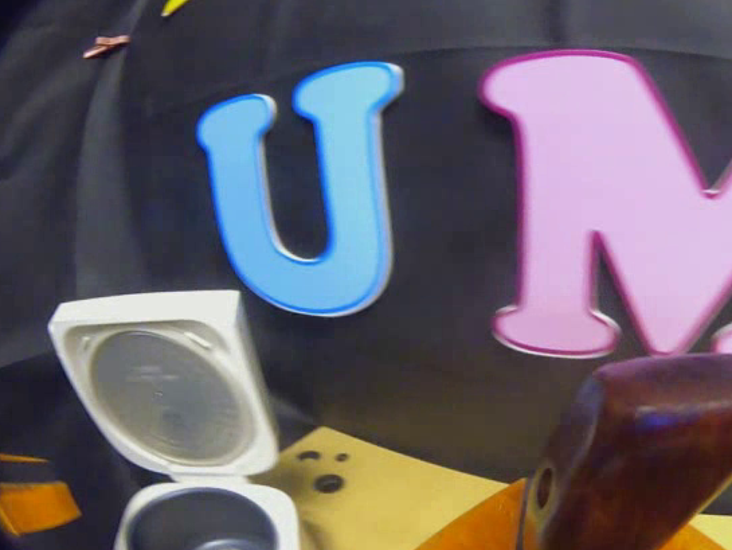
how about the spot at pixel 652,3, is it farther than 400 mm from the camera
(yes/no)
No
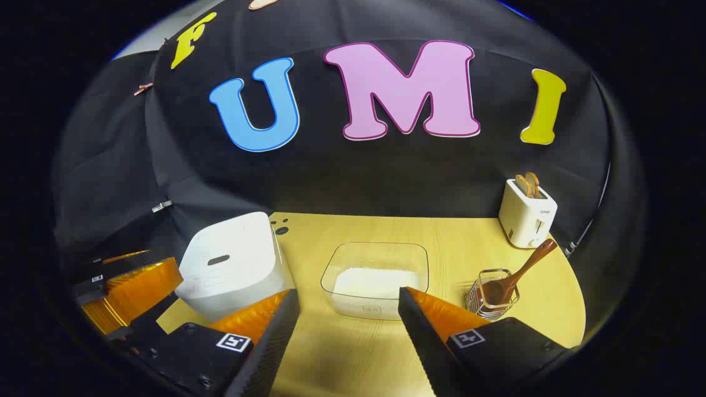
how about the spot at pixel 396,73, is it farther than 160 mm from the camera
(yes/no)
Yes
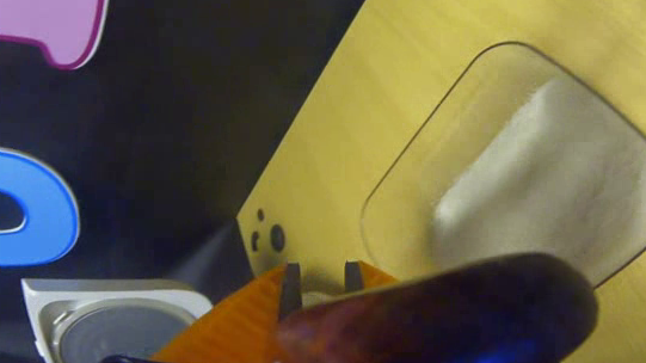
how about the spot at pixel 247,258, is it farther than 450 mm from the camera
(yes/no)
Yes
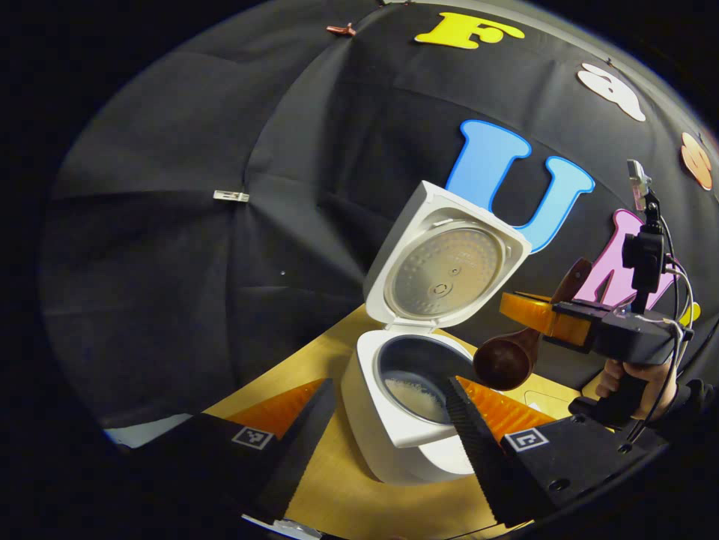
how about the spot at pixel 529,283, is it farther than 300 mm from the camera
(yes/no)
Yes
